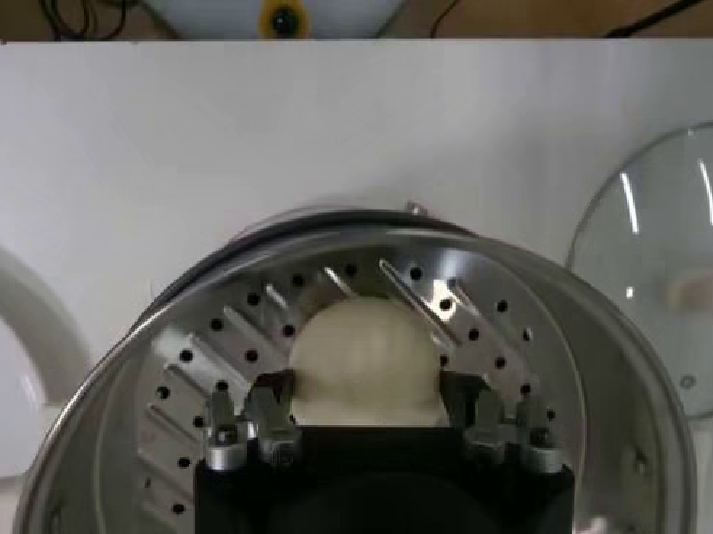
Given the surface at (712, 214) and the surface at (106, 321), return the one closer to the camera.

The surface at (106, 321).

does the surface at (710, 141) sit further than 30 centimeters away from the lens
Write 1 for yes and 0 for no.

1

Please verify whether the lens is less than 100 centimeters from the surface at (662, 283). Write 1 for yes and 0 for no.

1

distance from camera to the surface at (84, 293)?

36.3 centimeters.

